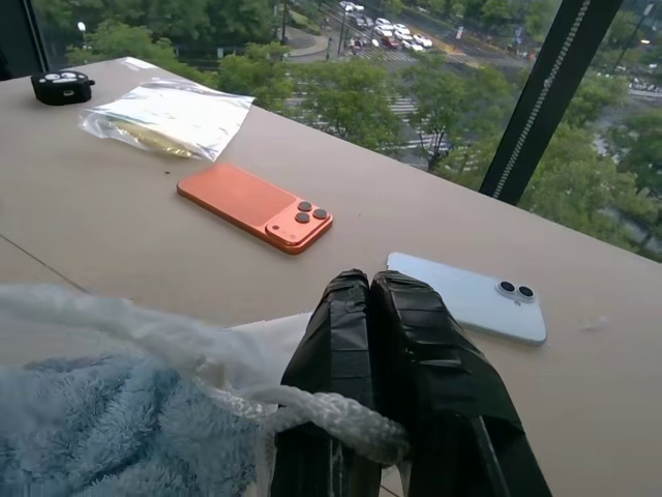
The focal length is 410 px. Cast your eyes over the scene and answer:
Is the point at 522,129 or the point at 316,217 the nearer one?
the point at 316,217

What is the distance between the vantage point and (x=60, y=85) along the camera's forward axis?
58.0 cm

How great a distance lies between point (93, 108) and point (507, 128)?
0.683 meters

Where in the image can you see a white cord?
(322,411)

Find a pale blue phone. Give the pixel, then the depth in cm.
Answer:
(470, 296), 36.6 cm

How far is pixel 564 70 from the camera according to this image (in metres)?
0.666

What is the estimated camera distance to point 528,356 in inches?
12.53

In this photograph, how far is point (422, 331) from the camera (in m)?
0.068

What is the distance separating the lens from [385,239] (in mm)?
422

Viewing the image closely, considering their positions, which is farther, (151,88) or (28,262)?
(151,88)

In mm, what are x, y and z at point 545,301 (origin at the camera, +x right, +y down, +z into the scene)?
(206, 48, 376)

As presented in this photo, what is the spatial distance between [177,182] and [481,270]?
344mm

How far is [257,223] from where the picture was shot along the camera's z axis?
0.407m

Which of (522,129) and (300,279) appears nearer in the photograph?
(300,279)

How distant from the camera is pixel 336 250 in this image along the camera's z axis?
39.8cm

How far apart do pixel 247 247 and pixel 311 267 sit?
0.064 meters

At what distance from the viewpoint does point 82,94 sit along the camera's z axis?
601 millimetres

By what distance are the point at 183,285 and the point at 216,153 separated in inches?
9.70

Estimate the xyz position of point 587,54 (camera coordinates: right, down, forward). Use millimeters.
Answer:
(427, -319, 652)
